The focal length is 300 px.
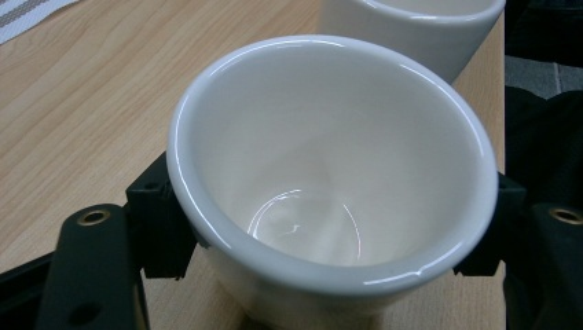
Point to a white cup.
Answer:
[329, 172]

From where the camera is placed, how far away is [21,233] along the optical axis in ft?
0.366

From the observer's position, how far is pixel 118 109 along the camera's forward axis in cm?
15.1

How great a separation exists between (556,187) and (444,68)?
184 millimetres

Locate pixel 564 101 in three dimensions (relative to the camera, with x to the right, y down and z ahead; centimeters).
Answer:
(23.3, -5.5, 25.3)

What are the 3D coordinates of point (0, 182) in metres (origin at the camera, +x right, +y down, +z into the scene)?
(-0.121, 0.007, 0.123)

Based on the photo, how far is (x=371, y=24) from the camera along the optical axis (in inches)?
3.66

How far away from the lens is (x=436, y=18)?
0.087 metres

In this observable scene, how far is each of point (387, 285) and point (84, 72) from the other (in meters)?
0.191

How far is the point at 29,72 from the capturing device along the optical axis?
163 millimetres

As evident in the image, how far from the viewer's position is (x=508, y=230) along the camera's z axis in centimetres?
7.6

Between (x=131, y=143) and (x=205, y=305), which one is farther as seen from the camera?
(x=131, y=143)

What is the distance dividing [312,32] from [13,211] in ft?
0.619

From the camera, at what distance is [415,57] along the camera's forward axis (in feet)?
0.314

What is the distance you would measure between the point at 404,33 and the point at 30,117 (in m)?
0.171

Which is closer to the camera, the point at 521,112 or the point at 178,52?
the point at 178,52

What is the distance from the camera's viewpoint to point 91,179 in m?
0.127

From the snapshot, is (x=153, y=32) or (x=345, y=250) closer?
(x=345, y=250)
